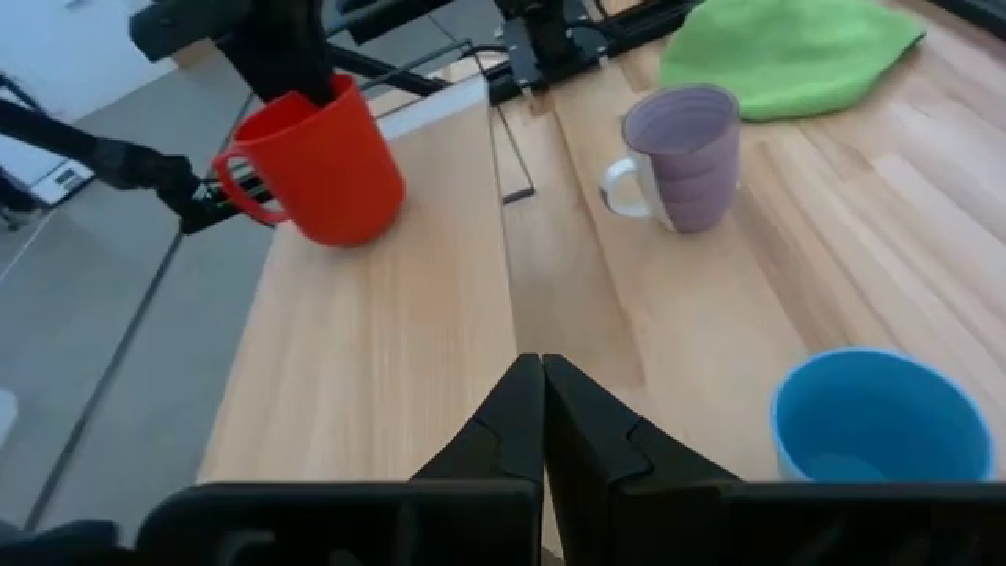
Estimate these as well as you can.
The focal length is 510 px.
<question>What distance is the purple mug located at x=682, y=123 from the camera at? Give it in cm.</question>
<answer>43.0 cm</answer>
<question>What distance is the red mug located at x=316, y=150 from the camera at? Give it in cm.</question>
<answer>30.5 cm</answer>
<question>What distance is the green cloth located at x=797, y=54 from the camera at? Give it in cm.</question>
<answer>52.5 cm</answer>
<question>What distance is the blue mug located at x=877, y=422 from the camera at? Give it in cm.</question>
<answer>26.1 cm</answer>
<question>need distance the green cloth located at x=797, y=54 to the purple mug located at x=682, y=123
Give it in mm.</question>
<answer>211 mm</answer>
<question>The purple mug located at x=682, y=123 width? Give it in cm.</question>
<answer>9.3 cm</answer>
